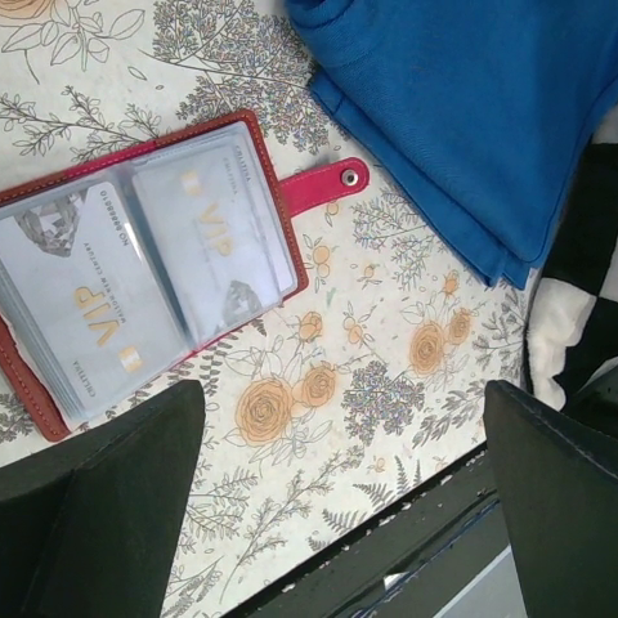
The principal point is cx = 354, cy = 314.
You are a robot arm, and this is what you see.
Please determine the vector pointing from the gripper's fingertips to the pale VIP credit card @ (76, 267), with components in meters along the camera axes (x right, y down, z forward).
(-0.113, -0.039, 0.079)

